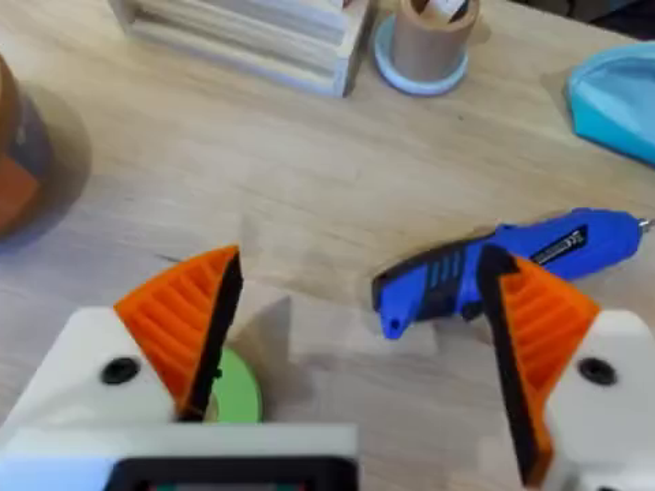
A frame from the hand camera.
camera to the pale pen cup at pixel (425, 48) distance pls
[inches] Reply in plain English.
The range from the camera to the pale pen cup at pixel (425, 48) is 14.3 inches.
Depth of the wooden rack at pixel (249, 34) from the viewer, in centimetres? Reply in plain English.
The camera is separated from the wooden rack at pixel (249, 34) by 38.4 centimetres.
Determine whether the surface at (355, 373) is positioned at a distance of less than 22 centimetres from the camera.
no
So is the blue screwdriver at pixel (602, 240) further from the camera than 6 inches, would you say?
yes
